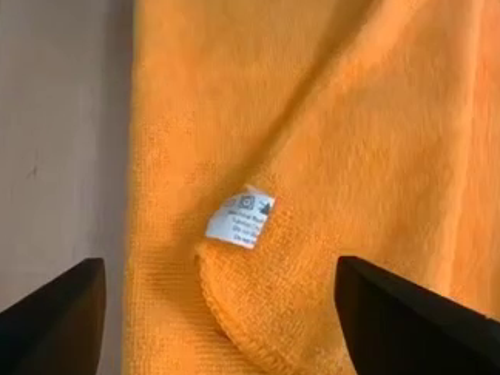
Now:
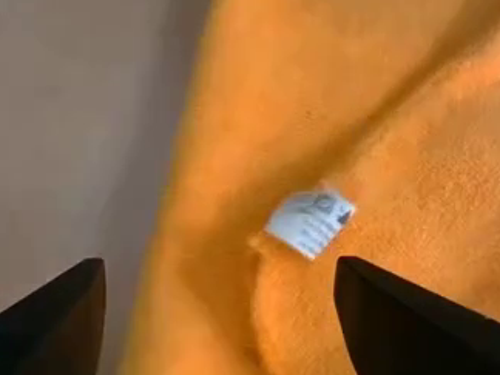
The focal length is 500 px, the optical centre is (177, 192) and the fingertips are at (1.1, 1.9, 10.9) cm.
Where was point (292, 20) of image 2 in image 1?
[198, 63]
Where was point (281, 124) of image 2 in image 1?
[206, 149]
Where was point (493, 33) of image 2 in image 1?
[361, 26]
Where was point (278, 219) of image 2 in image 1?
[213, 225]
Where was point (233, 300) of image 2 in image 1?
[196, 296]
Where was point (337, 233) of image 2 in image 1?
[265, 222]
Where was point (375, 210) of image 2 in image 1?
[293, 195]
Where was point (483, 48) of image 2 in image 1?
[356, 41]
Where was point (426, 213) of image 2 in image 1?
[336, 186]
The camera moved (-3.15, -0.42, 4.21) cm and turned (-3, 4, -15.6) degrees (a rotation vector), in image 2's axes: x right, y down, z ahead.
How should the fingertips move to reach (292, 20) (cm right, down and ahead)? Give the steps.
In image 1: (198, 63)
Lens distortion: small
With the camera's turn undone = (198, 63) rotated by (3, -4, 15.6) degrees = (201, 41)
Disparity in x = 201 - 292 = -91 px
Pixels from centre = 201 - 177 = 24 px
Depth = (focal length × move right - pixels from centre × move ahead) / disparity = (500 × (-3.15) - 24 × 4.21) / (-91) = (-1575 - 101.04) / (-91) = -1676.04 / (-91) = 18.4 cm
Right of the camera = (x - centre x) × depth / focal length = (292 - 177) × 18.4 / 500 = 4.2 cm
Down from the camera = (y - centre y) × depth / focal length = (20 - 192) × 18.4 / 500 = -6.3 cm
From the fingertips = (right, down, depth) - fingertips = (4.2, -6.3, 18.4) - (1.1, 1.9, 10.9) = (3.1, -8.2, 7.5) cm
Between the fingers? no
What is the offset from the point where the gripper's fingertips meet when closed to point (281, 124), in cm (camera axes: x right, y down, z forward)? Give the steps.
In image 1: (206, 149)
Lens distortion: small
With the camera's turn undone = (206, 149) rotated by (3, -4, 15.6) degrees = (186, 128)
Disparity in x = 186 - 281 = -95 px
Pixels from centre = 186 - 177 = 9 px
Depth = (focal length × move right - pixels from centre × move ahead) / disparity = (500 × (-3.15) - 9 × 4.21) / (-95) = (-1575 - 37.89) / (-95) = -1612.89 / (-95) = 17.0 cm
Right of the camera = (x - centre x) × depth / focal length = (281 - 177) × 17.0 / 500 = 3.5 cm
Down from the camera = (y - centre y) × depth / focal length = (124 - 192) × 17.0 / 500 = -2.3 cm
From the fingertips = (right, down, depth) - fingertips = (3.5, -2.3, 17.0) - (1.1, 1.9, 10.9) = (2.4, -4.2, 6.1) cm
Between the fingers? no
